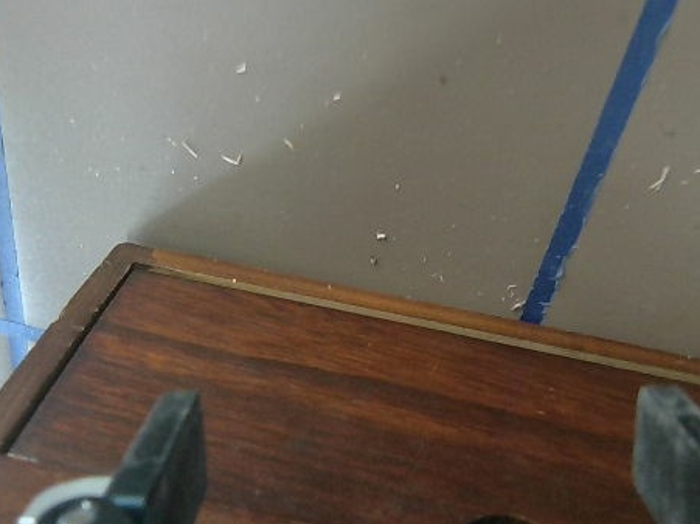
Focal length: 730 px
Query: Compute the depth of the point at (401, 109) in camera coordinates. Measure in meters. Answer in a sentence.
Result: From the viewpoint of this photo, the point at (401, 109) is 0.264 meters away.
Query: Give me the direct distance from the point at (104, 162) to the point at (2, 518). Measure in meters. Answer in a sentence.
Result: Going straight from the point at (104, 162) to the point at (2, 518) covers 0.146 meters.
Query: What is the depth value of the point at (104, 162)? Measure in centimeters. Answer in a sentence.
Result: The estimated depth of the point at (104, 162) from the camera is 30.2 centimeters.
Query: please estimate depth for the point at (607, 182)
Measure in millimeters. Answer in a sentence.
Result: In this image, the depth of the point at (607, 182) is roughly 266 millimeters.
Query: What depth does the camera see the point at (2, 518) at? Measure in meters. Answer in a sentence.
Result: Seen from the camera, the point at (2, 518) lies at a depth of 0.210 meters.
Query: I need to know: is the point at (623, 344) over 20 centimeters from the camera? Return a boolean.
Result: true
